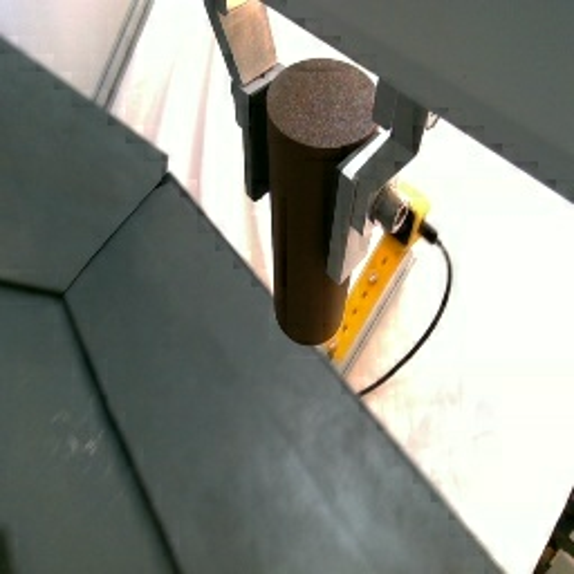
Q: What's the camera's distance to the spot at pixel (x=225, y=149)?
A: About 65.6 centimeters.
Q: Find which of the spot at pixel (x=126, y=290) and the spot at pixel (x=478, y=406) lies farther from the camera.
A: The spot at pixel (x=126, y=290) sits farther back.
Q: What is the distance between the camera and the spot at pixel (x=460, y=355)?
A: Depth: 38.8 centimeters.
